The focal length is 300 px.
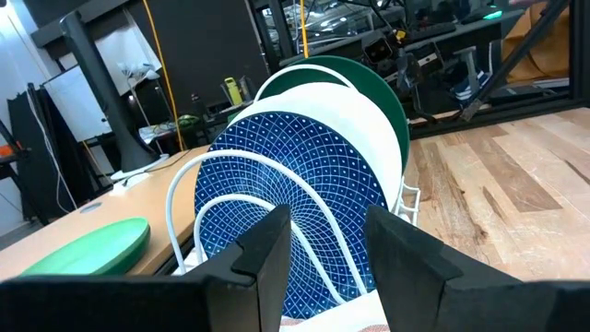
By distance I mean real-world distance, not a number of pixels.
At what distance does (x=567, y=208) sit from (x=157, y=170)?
1411 millimetres

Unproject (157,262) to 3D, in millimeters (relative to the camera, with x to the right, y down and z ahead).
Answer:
(-265, 176, 559)

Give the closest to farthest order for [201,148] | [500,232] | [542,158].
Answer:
[500,232] < [542,158] < [201,148]

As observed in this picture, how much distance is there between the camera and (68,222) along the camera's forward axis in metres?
0.960

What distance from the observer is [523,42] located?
0.645 meters

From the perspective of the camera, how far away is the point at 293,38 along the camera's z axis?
1.235 meters

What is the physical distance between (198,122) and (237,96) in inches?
15.56

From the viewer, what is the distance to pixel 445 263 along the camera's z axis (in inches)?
2.52

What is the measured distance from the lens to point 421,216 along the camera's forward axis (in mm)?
431

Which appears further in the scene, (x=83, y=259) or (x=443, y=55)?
(x=443, y=55)

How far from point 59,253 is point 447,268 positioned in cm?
77.6

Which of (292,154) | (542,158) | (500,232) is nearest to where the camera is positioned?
(292,154)

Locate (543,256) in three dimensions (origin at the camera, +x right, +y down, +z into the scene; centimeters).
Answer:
(24.9, 8.9, 29.9)

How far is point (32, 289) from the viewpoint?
0.034 meters

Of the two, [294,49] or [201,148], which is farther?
[201,148]

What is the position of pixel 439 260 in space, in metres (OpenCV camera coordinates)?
(0.031, 0.020, 0.065)

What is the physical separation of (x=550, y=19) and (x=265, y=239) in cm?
82.2

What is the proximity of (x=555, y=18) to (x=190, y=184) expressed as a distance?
1016 millimetres

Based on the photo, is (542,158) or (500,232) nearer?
(500,232)

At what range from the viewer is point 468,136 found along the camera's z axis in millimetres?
672

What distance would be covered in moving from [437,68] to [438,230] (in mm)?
321

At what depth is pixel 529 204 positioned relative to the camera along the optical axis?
1.260 feet

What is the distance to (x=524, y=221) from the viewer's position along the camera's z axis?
357 mm
